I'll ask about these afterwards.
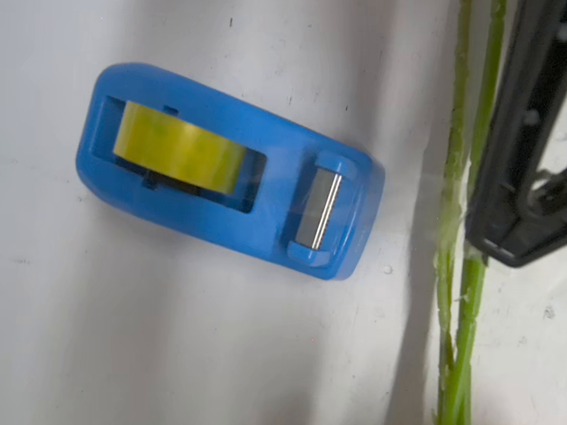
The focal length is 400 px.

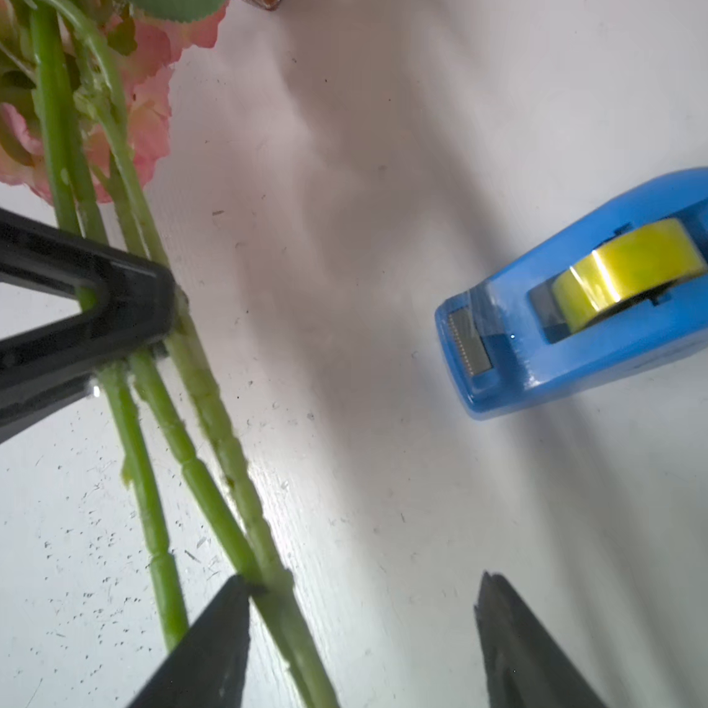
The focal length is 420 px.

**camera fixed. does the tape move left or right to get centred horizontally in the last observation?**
left

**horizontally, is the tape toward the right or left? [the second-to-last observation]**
left

